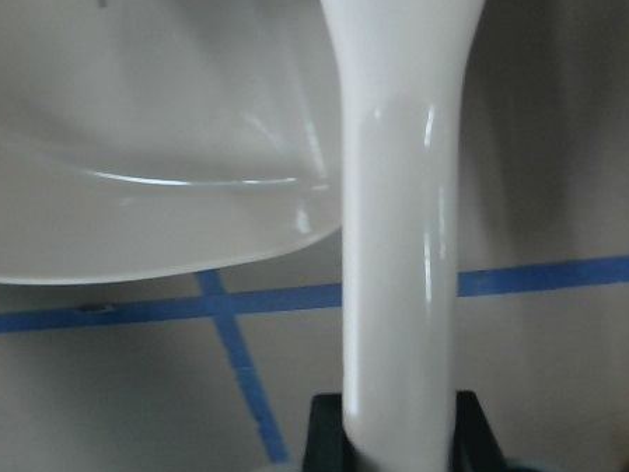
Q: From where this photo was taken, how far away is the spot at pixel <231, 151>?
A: 0.210 metres
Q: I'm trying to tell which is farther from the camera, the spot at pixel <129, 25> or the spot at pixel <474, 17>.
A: the spot at pixel <129, 25>
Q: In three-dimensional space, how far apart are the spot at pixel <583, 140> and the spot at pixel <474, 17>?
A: 0.072 metres
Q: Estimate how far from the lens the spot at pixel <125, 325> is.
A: 0.268 metres
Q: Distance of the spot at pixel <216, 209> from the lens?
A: 0.219 metres
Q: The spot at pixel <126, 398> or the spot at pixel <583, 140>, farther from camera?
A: the spot at pixel <126, 398>
